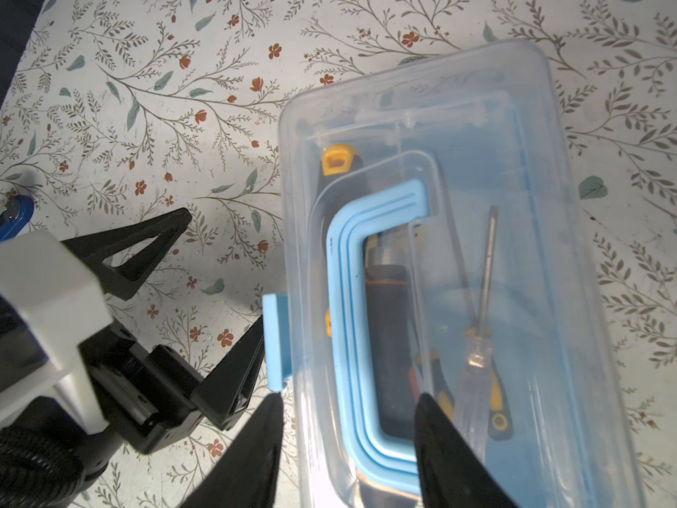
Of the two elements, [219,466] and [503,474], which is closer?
[219,466]

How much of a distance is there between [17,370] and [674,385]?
1.189 ft

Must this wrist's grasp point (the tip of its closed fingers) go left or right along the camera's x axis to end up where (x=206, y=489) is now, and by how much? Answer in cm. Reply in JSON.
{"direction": "left", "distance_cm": 2.9}

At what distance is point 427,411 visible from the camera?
0.280 feet

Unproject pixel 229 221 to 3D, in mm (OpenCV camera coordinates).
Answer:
(-114, -32, 305)

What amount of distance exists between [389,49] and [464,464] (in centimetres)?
32.1

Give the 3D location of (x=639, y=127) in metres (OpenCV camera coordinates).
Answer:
(0.243, -0.096, 0.219)

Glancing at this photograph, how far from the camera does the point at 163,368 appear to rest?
0.189m

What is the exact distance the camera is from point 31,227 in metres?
0.377

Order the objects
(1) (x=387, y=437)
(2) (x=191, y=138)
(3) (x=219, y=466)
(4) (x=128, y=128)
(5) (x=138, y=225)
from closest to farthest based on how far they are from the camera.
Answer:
(3) (x=219, y=466) < (1) (x=387, y=437) < (5) (x=138, y=225) < (2) (x=191, y=138) < (4) (x=128, y=128)

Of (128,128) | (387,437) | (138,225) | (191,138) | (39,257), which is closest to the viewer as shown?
(39,257)

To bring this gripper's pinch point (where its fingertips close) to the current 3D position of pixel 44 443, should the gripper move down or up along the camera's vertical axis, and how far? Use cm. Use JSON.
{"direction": "down", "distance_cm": 3.4}

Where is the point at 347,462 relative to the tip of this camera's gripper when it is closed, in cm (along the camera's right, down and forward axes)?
(0.2, 4.7, 4.5)

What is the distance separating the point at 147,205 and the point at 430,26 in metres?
0.352

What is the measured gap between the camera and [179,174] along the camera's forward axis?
12.92 inches

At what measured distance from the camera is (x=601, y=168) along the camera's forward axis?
22.2cm

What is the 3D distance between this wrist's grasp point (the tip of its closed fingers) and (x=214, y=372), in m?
0.095

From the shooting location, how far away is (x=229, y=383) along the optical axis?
0.522ft

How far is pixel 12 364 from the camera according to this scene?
92 millimetres

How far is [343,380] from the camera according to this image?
0.136 meters

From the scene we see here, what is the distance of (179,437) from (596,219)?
0.329m

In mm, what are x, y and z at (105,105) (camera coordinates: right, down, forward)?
(-295, -177, 369)

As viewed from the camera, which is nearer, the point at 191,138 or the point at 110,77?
the point at 191,138

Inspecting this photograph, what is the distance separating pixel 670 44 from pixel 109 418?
45.5 cm

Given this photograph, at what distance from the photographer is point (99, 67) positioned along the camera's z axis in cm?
37.9

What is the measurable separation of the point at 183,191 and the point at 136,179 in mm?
69
